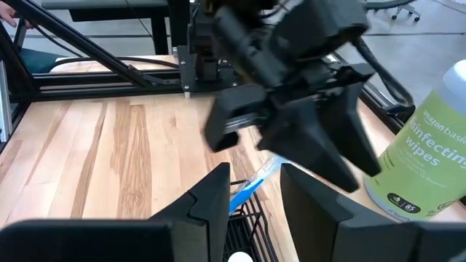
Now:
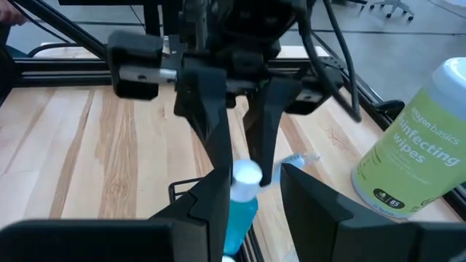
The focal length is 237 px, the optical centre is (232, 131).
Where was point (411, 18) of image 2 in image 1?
[417, 19]
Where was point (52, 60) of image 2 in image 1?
[68, 75]
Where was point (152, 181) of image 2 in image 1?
[166, 190]
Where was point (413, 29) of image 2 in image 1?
[420, 30]
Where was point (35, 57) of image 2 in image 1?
[52, 72]
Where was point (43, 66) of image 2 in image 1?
[59, 81]
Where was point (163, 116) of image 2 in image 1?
[174, 126]
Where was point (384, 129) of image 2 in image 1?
[395, 133]
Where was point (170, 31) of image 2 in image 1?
[179, 43]
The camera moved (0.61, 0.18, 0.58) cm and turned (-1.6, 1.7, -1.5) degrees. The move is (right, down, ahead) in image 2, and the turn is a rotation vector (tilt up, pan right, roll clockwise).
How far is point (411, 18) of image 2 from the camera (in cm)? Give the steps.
Match in image 1: (417, 19)
Lens distortion: small
Corrected for the turn = (417, 19) rotated by (1.6, -1.7, 1.5) degrees = (411, 18)
Parallax in x = 411 − 411 = 0 px, too small to triangulate
Depth by eye ≈ 404.5 cm
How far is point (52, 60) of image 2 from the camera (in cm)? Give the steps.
Match in image 1: (68, 75)
Lens distortion: small
Corrected for the turn = (68, 75) rotated by (1.6, -1.7, 1.5) degrees = (58, 62)
Parallax in x = 58 − 52 = 6 px, too small to triangulate
Depth by eye ≈ 49.0 cm
